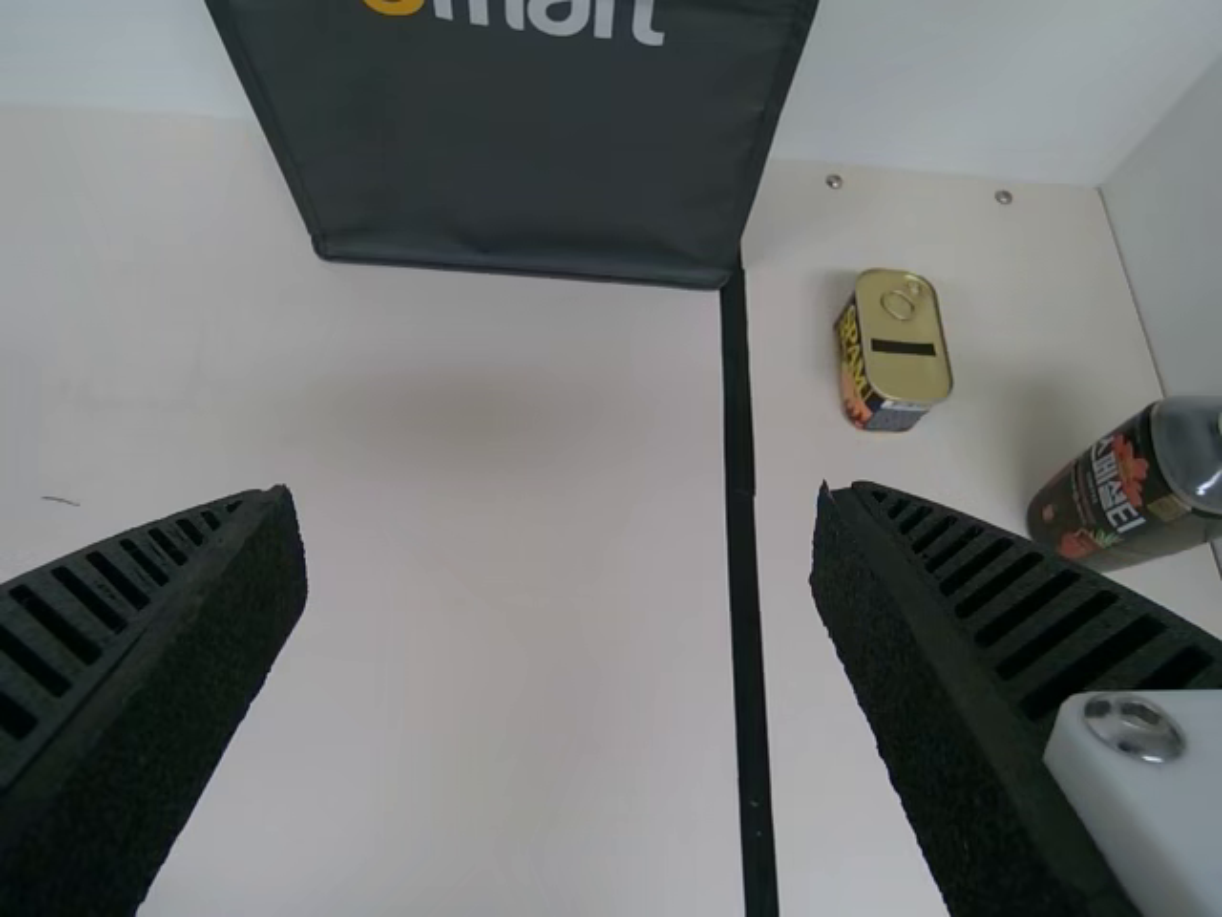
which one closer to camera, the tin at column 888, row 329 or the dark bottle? the dark bottle
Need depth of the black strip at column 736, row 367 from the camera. about 20 in
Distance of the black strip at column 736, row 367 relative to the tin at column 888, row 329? about 4 in
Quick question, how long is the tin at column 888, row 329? about 4 in
